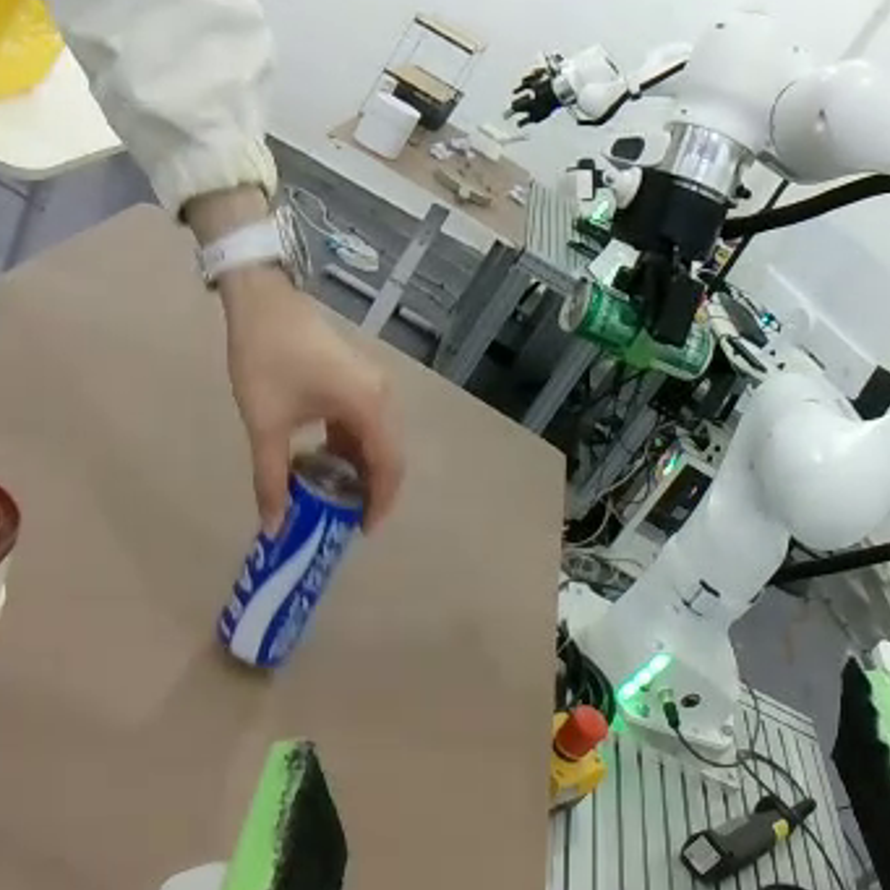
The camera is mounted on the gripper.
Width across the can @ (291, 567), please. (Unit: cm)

4.7

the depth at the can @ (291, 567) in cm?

53.2

